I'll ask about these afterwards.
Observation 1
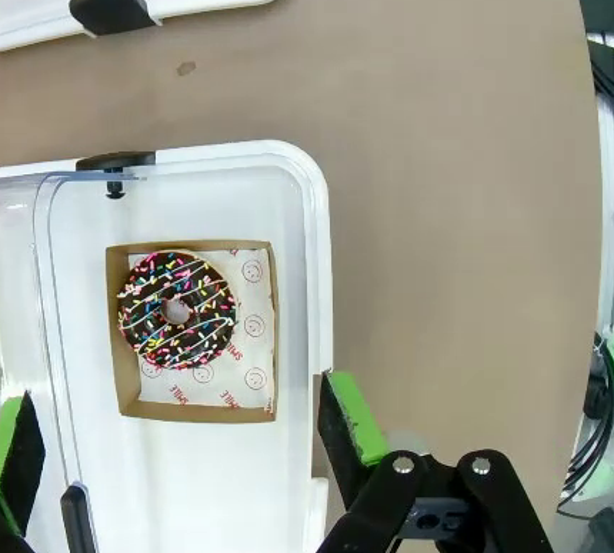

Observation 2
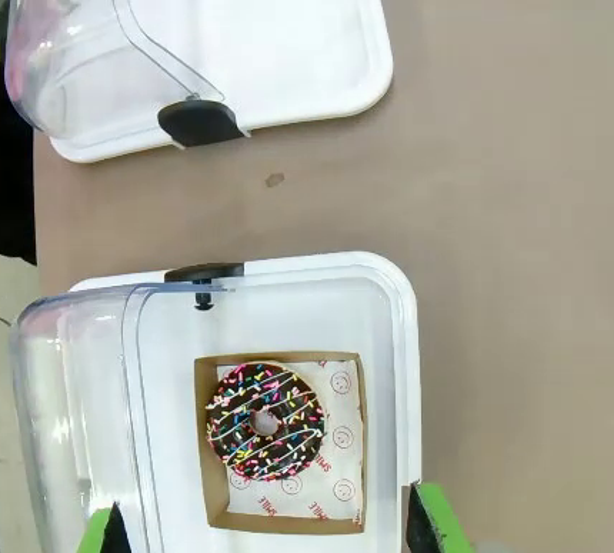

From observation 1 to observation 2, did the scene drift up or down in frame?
down

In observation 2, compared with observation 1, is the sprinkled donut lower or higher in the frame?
lower

